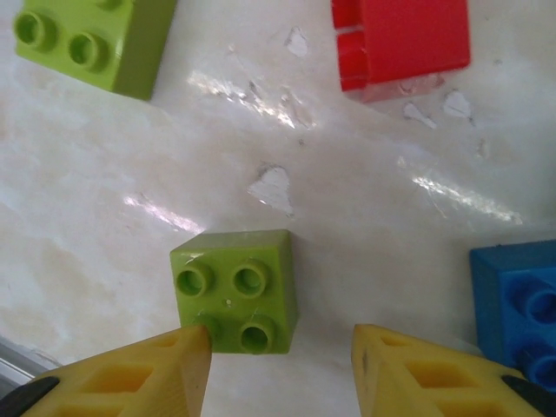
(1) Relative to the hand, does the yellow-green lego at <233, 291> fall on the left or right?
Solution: left
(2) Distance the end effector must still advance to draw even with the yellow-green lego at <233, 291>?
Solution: around 0.7 cm
